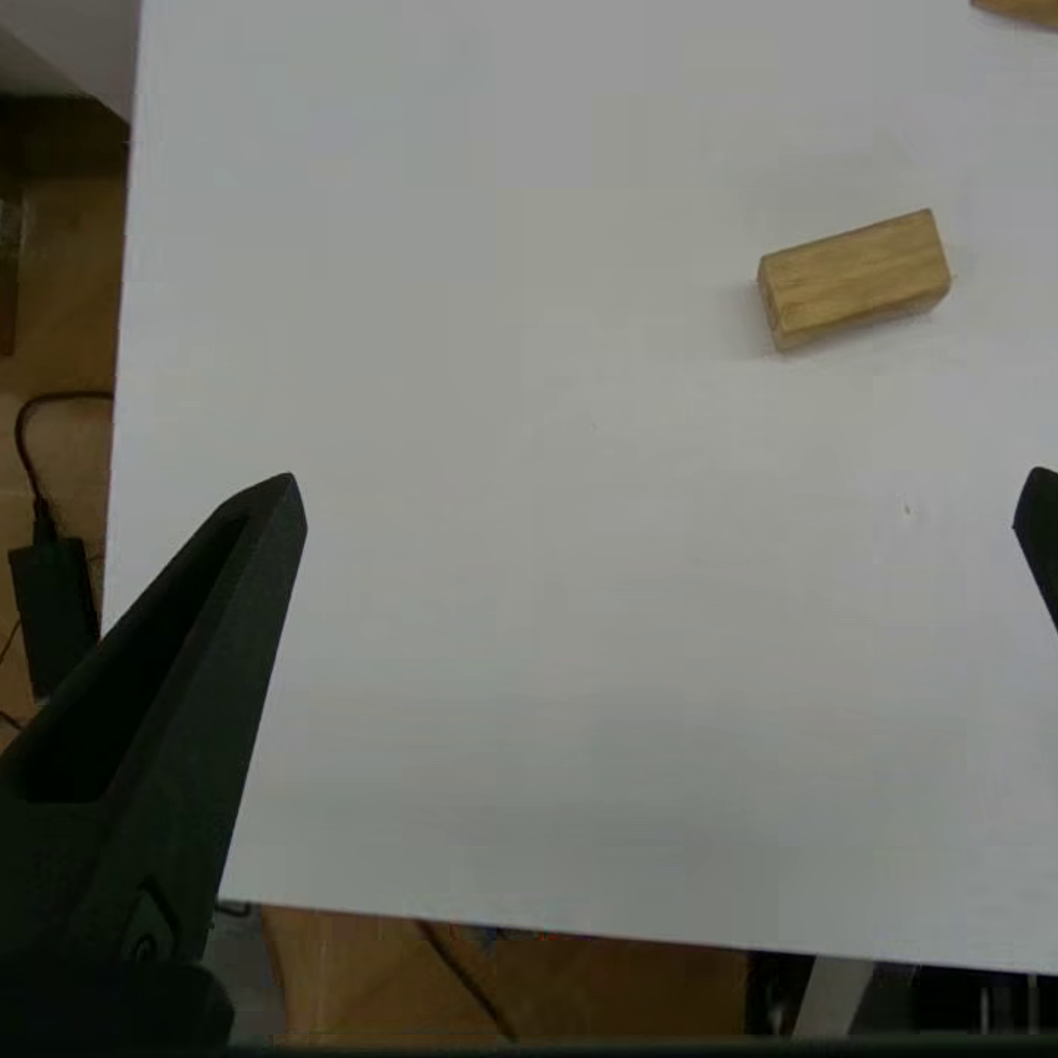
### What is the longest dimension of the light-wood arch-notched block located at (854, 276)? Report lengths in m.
0.064

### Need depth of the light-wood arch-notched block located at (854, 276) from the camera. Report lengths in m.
0.326

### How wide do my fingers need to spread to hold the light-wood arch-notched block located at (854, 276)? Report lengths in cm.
3.2

